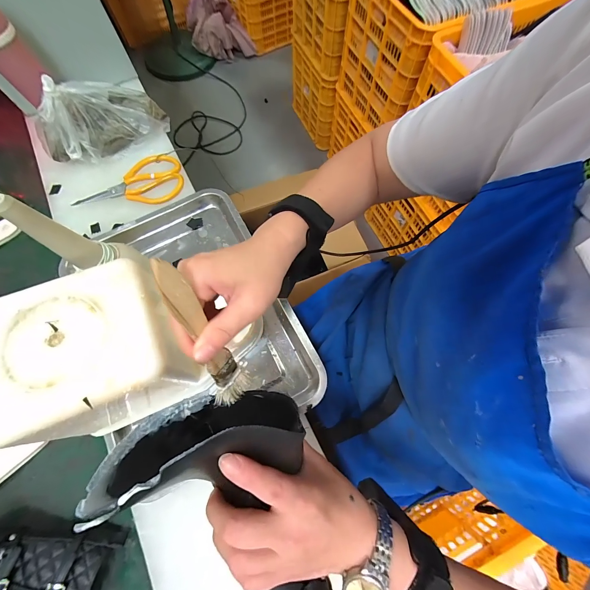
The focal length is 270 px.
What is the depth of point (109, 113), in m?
0.445
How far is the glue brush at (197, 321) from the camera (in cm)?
19.4
